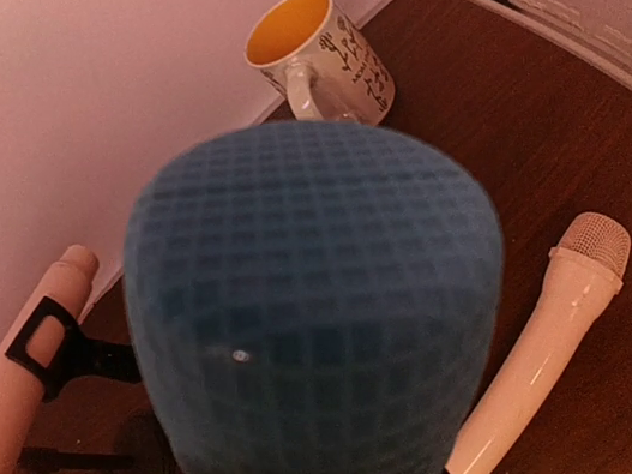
What's the distance from my viewpoint to pixel (x=32, y=295)?
[1] 20 cm
[2] 10 cm
[3] 5 cm
[4] 2 cm
Answer:
1
If I'm looking through this camera, how far away is pixel (x=25, y=252)?
[1] 47 cm
[2] 26 cm
[3] 84 cm
Answer:
1
Compute the depth of pixel (x=106, y=333) in camera coordinates.
[1] 51 cm
[2] 26 cm
[3] 7 cm
[4] 13 cm
Answer:
1
